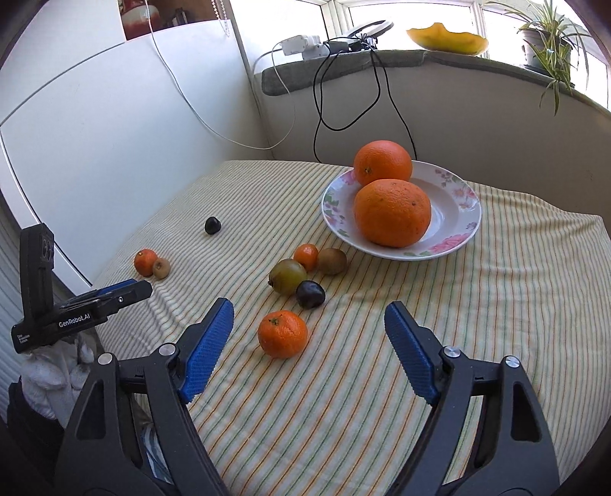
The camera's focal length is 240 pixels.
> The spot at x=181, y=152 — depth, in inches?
Estimated at 17.4 in.
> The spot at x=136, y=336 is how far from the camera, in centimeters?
Looks like 20.0 cm.
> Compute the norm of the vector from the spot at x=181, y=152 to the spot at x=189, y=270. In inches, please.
Around 12.7 in, point to point.
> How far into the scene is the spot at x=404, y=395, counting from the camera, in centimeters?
Roughly 12.4 cm from the viewpoint.
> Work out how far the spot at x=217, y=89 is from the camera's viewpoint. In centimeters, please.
Roughly 46.3 cm.
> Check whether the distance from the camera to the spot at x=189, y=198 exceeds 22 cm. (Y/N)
Y
